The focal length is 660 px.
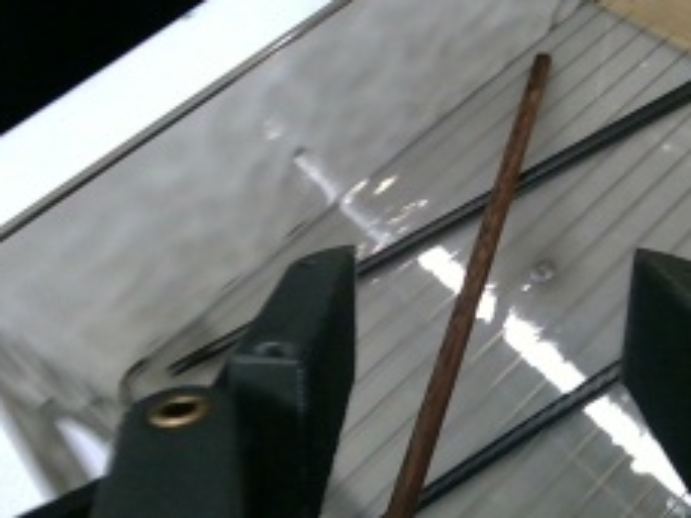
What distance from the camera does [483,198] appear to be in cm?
22.8

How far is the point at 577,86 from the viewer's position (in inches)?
9.78

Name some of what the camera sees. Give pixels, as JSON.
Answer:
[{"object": "brown chopstick", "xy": [468, 295]}]

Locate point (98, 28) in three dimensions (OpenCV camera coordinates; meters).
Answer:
(-0.128, -0.121, 0.360)

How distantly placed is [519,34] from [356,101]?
0.08m

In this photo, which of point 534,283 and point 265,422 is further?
point 534,283

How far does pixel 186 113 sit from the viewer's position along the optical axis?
182 mm

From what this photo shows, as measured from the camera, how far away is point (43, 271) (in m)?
0.18

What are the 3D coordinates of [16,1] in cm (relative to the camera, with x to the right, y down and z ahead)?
(-15.8, -12.5, 33.7)

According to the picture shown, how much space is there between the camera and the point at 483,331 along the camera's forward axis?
20.8cm

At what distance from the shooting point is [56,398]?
172 mm

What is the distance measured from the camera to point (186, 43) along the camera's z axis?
31.0 centimetres

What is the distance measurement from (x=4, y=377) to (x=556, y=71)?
0.21 metres

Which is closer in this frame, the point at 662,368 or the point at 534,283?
the point at 662,368

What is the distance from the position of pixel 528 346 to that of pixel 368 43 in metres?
0.11

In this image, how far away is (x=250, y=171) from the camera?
0.21 meters

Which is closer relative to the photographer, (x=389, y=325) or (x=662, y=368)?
(x=662, y=368)

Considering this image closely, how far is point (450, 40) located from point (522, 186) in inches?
2.29
